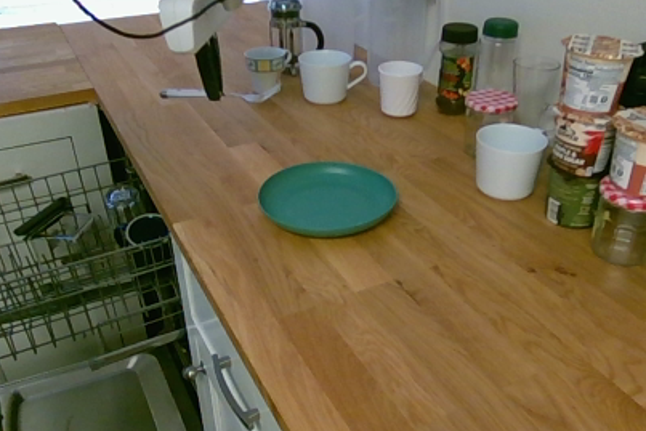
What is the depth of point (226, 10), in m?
0.967
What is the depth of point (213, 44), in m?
0.933
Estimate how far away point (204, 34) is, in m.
0.874
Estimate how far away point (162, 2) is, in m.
0.814
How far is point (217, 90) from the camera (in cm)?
96.0
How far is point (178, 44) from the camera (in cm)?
83.2
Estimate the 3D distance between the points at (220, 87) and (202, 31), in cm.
10.8
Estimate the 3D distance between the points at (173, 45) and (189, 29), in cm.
3.3
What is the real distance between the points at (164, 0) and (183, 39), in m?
0.053
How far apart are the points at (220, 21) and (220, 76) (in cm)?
8.1
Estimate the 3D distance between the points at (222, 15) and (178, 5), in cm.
14.3
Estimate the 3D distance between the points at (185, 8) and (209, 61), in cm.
12.1
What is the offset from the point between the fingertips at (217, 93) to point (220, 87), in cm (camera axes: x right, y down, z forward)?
0.8, -0.6, -1.6
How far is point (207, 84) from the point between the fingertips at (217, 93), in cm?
2.7
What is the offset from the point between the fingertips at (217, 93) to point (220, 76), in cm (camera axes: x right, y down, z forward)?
0.8, -2.4, -1.5
